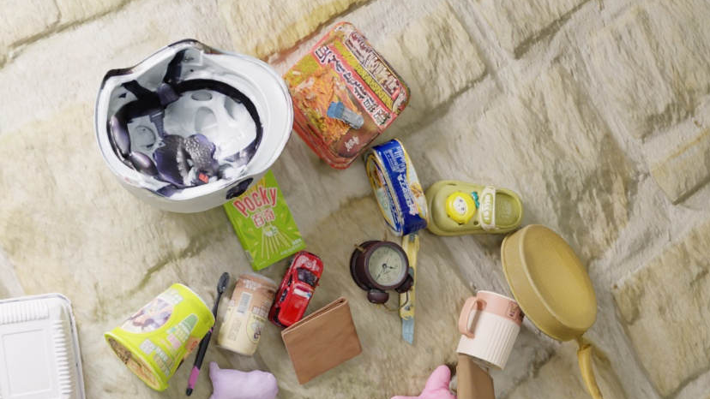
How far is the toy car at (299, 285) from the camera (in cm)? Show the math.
Edge pixels: (312, 253), (279, 327)
Physical size ≈ 12.0 cm
Size in pixels = sqrt((312 - 279)^2 + (327 - 253)^2) = 81 px
Focal length ≈ 790 px
Depth = focal length * physical size / size in pixels = 790 * 12.0 / 81 = 117.0 cm
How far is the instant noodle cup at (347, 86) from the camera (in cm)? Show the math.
Edge pixels: (382, 56), (300, 138)
Physical size ≈ 17.4 cm
Size in pixels = sqrt((382 - 300)^2 + (138 - 56)^2) = 116 px
Depth = focal length * physical size / size in pixels = 790 * 17.4 / 116 = 118.5 cm
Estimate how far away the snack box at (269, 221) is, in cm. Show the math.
Edge pixels: (250, 187), (284, 258)
Physical size ≈ 11.8 cm
Size in pixels = sqrt((284 - 250)^2 + (258 - 187)^2) = 79 px
Depth = focal length * physical size / size in pixels = 790 * 11.8 / 79 = 118.0 cm
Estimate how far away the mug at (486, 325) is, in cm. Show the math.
Edge pixels: (501, 294), (477, 360)
Physical size ≈ 11.2 cm
Size in pixels = sqrt((501 - 477)^2 + (360 - 294)^2) = 70 px
Depth = focal length * physical size / size in pixels = 790 * 11.2 / 70 = 126.4 cm
